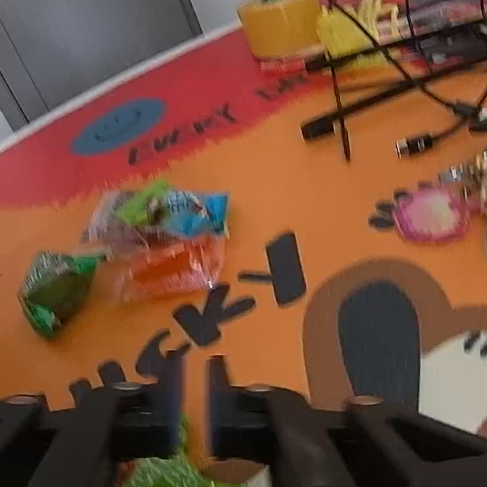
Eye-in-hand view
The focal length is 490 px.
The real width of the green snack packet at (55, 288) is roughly 3.5 centimetres.
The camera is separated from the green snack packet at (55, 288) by 25.3 centimetres.
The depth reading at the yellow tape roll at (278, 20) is 41.3 centimetres.
